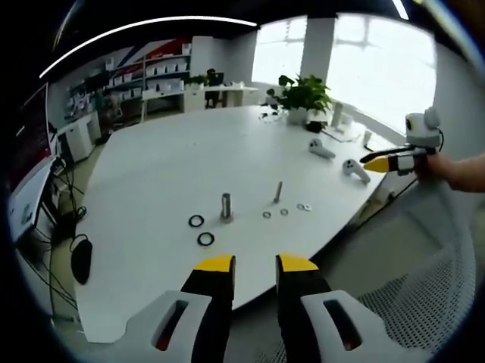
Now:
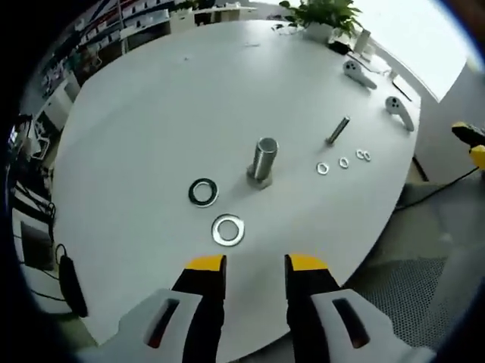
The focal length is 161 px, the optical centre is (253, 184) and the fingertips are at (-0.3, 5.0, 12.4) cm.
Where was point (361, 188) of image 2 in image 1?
[296, 226]
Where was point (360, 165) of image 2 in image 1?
[299, 213]
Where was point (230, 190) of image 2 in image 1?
[210, 221]
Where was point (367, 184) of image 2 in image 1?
[302, 224]
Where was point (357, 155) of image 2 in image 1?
[297, 207]
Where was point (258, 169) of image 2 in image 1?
[223, 209]
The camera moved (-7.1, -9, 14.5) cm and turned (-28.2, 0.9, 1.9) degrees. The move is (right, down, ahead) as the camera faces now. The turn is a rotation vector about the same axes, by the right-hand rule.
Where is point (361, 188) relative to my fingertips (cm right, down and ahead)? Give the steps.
In image 1: (296, 226)
Lens distortion: too large to triangulate
Depth by eye ≈ 20.6 cm
Right of the camera ≈ 16.5 cm
Down from the camera ≈ 0.6 cm
From the fingertips = (right, down, depth) − fingertips = (16.5, 0.6, 20.6) − (-0.3, 5.0, 12.4) = (16.8, -4.4, 8.2) cm
Is that point where the fingertips would close? no
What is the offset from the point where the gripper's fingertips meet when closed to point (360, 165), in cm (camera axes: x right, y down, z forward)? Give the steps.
In image 1: (299, 213)
Lens distortion: too large to triangulate
Depth by eye ≈ 22.2 cm
Right of the camera ≈ 17.7 cm
Down from the camera ≈ -3.1 cm
From the fingertips = (right, down, depth) − fingertips = (17.7, -3.1, 22.2) − (-0.3, 5.0, 12.4) = (18.0, -8.1, 9.8) cm
Is that point where the fingertips would close? no
